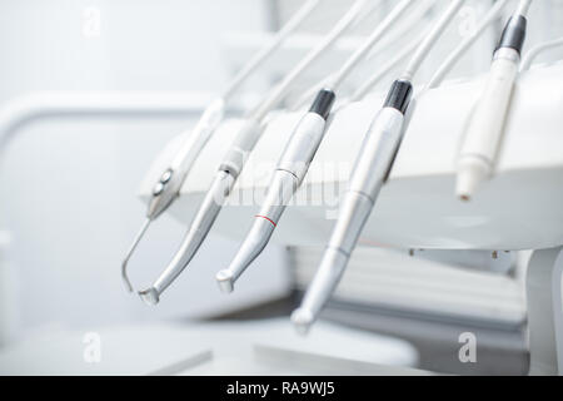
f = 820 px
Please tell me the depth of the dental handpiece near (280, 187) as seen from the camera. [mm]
Its depth is about 544 mm.
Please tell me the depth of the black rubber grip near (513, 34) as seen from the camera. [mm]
Its depth is about 545 mm.
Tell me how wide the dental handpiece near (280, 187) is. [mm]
Probably around 17 mm.
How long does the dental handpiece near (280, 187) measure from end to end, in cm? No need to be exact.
About 15 cm.
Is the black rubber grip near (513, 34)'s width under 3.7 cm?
Yes.
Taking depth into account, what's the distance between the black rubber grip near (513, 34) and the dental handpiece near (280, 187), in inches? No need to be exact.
The distance is about 7 in.
